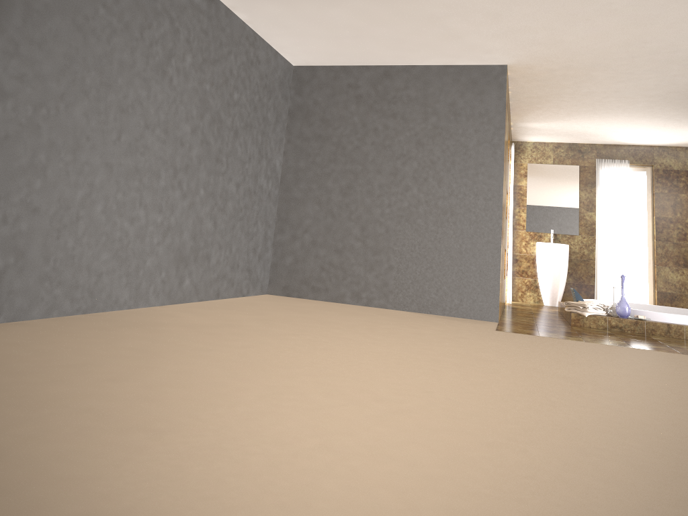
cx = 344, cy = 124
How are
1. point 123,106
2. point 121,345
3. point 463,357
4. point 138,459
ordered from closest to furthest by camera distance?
point 138,459, point 121,345, point 463,357, point 123,106

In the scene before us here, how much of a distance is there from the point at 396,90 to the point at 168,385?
4459 mm

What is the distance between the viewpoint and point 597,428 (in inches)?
78.8

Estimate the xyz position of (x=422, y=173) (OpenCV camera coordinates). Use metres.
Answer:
(0.79, 0.50, 5.87)

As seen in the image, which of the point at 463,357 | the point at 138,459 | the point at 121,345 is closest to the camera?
the point at 138,459

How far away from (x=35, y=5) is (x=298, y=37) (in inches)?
112

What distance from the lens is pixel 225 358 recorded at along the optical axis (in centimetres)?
260

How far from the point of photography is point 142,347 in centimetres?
268

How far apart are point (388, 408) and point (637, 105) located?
601 centimetres

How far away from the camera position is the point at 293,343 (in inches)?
124

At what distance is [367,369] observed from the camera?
2.66 m

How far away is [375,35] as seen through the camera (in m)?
5.42

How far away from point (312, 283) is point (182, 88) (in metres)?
2.58

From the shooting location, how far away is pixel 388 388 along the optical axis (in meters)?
2.31

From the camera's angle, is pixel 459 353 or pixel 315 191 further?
pixel 315 191

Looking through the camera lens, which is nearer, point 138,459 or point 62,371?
point 138,459

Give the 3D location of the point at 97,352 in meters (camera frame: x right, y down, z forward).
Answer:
(-1.05, 0.97, 2.48)

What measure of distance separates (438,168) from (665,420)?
3.70m

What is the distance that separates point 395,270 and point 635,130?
4398 mm

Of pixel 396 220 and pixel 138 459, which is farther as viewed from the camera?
pixel 396 220

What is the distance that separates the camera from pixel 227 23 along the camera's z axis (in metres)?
5.09

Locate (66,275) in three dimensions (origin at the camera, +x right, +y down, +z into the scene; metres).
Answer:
(-1.60, 0.87, 3.36)

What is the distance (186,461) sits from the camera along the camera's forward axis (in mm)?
1369
